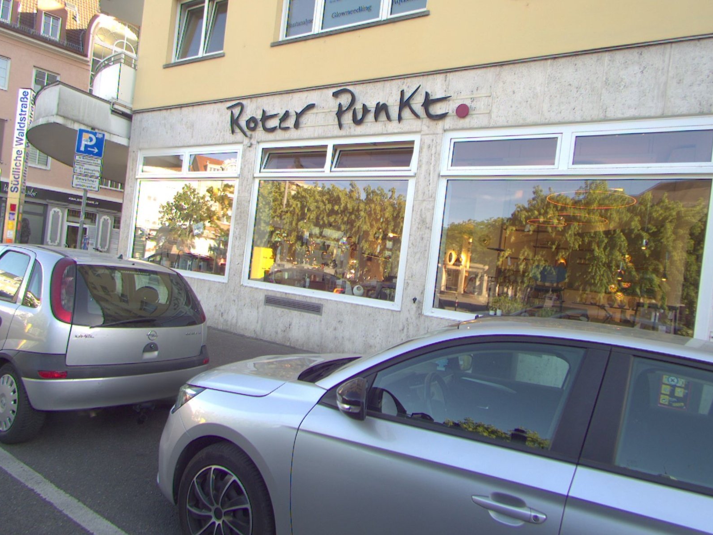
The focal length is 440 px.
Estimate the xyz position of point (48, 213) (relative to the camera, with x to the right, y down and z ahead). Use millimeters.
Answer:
(-16704, -2794, 23529)

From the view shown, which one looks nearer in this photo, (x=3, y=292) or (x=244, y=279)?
(x=3, y=292)

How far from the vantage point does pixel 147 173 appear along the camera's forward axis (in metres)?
9.82

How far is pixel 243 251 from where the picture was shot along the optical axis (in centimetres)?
824

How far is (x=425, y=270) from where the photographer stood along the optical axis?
6.46 metres

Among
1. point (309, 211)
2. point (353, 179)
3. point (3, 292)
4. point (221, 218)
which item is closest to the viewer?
point (3, 292)

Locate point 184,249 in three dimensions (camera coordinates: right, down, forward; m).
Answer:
(-3.64, -0.37, 9.19)

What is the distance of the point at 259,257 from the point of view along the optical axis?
8.48m

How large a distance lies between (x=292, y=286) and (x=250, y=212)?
1.59m

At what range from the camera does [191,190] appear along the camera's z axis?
11.3 meters

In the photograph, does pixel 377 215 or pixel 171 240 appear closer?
pixel 171 240

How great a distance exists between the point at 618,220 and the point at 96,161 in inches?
512

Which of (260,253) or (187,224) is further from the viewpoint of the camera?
(187,224)

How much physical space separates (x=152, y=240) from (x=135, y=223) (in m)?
0.53

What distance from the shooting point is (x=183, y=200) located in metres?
11.2

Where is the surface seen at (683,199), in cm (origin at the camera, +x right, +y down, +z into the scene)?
(623, -124, 857)

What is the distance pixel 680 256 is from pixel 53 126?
496 inches

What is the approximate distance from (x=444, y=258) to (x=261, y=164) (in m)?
3.88

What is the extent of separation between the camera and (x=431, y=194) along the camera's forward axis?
650cm

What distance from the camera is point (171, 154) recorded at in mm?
9487

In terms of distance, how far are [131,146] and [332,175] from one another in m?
5.70

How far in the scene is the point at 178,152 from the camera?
30.7ft

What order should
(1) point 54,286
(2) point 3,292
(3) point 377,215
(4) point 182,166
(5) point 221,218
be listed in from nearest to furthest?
(1) point 54,286, (2) point 3,292, (4) point 182,166, (3) point 377,215, (5) point 221,218
